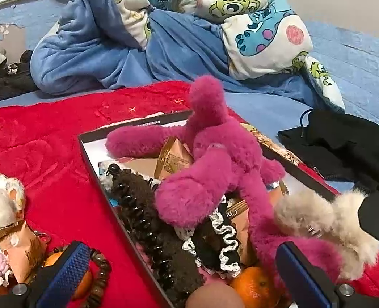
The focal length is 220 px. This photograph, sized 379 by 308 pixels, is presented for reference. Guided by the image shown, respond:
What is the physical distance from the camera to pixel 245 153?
20.6 centimetres

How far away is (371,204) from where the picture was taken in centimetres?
11.5

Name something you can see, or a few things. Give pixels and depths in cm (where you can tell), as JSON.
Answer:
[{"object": "rumpled cartoon quilt", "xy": [164, 19], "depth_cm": 72.0}, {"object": "magenta plush", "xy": [218, 161], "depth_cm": 17.4}, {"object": "bead bracelet", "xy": [98, 283]}, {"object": "beige fluffy clip", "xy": [330, 226], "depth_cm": 12.0}, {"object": "black open box", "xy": [95, 161]}, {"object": "lace scrunchie", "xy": [225, 247]}]

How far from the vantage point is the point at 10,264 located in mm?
112

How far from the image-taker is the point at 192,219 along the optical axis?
0.137 m

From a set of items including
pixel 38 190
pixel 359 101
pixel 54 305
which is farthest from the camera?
pixel 359 101

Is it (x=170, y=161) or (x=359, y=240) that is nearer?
(x=359, y=240)

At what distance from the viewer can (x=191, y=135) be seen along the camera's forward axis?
9.17 inches

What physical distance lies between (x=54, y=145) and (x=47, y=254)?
23.0cm

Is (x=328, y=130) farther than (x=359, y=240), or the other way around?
(x=328, y=130)

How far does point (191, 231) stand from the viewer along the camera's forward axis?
153 millimetres

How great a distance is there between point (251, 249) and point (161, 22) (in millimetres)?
812

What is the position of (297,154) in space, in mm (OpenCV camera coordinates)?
(201, -4, 379)

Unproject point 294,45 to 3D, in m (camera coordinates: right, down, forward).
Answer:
(0.384, -0.407, 0.682)

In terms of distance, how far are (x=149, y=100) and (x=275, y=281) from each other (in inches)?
19.36

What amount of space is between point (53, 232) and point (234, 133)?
0.208m

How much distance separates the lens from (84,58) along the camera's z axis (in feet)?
1.992

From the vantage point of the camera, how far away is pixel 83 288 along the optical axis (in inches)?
5.00
